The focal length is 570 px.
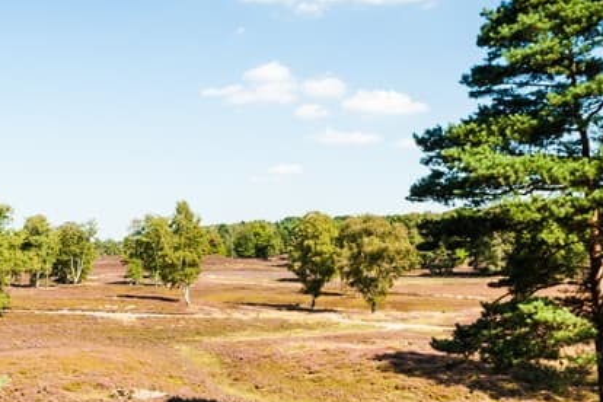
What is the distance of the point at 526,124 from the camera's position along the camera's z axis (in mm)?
14874

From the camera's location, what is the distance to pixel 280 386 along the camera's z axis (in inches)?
1282

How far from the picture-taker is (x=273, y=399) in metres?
30.0

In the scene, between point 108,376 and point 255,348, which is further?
point 255,348

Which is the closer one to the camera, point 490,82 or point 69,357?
point 490,82

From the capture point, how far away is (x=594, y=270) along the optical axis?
15.5m

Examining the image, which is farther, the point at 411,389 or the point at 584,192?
the point at 411,389

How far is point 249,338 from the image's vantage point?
1894 inches

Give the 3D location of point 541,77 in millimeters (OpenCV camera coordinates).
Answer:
(5755, -2912, 15806)

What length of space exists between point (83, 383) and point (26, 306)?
4196cm

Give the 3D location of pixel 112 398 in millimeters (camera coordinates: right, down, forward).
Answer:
(-9718, 10118, 27069)

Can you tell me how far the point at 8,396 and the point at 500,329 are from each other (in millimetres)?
23585

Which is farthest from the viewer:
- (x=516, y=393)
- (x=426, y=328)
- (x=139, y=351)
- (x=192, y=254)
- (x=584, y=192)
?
(x=192, y=254)

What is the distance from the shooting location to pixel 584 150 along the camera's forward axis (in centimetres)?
1569

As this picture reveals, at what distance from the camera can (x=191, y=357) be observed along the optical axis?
4107 centimetres

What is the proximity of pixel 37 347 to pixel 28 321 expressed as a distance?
17186mm

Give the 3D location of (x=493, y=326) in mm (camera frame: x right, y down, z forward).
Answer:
(4615, 3274, 14933)

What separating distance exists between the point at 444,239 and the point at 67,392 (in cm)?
2200

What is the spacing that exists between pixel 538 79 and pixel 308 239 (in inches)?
2115

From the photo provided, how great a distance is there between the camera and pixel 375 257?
5797cm

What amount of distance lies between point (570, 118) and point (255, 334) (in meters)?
39.6

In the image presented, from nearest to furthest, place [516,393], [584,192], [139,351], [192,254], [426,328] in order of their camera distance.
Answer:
[584,192] → [516,393] → [139,351] → [426,328] → [192,254]

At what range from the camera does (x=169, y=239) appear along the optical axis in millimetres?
72632
